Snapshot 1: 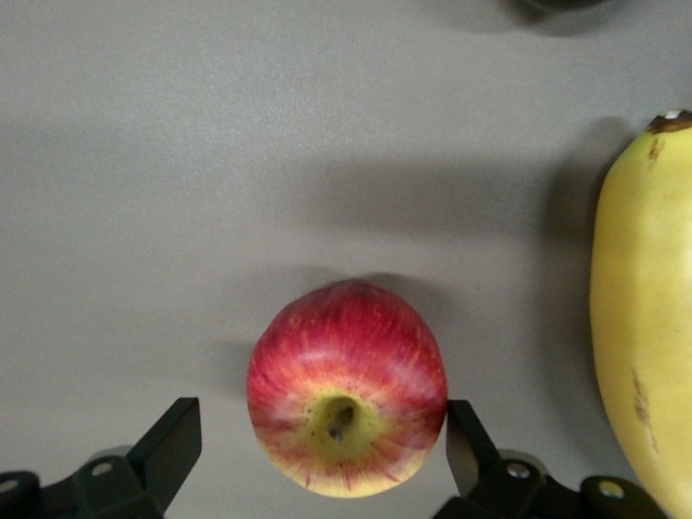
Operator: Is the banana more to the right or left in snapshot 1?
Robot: Right
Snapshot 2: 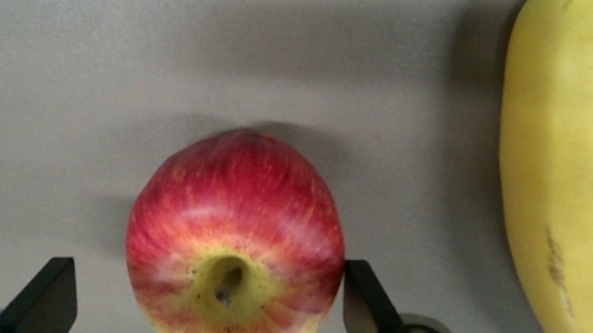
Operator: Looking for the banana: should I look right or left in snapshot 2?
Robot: Right
